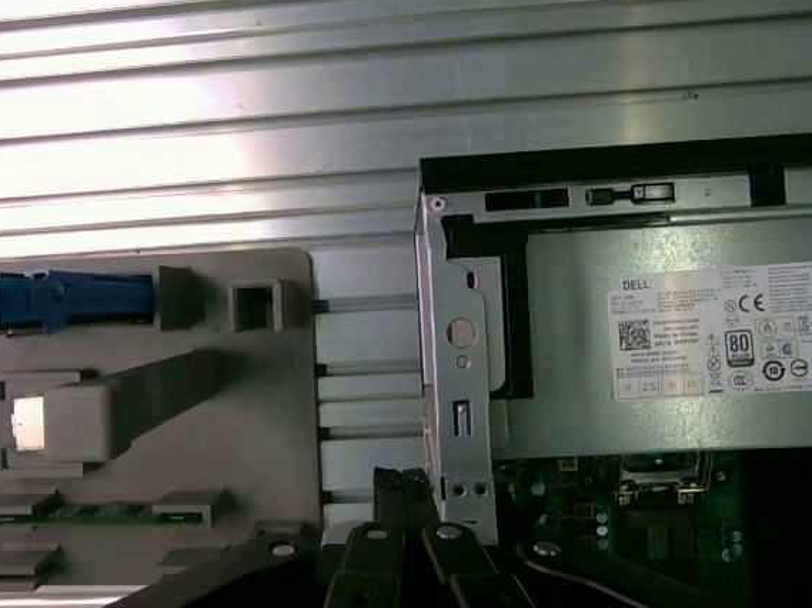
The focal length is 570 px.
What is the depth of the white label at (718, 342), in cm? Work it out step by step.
Physical span ≈ 4.1 cm
Opposite edges: (714, 268), (721, 392)
Span in the image = √((721 - 714)² + (392 - 268)²) = 124 px
Distance from the camera = focal length × physical span / span in the image = 570 × 4.1 / 124 = 18.8 cm
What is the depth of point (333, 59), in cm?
35.8
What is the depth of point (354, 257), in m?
0.354
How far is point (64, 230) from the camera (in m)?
0.369
